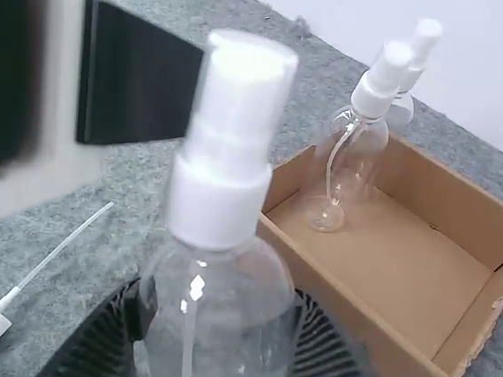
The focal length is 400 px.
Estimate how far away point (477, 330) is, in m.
0.232
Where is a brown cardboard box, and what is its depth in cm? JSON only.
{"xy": [414, 275], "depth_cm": 29.9}
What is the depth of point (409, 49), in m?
0.245
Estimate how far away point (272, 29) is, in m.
0.501
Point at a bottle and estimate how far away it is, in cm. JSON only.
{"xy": [346, 156], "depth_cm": 31.2}
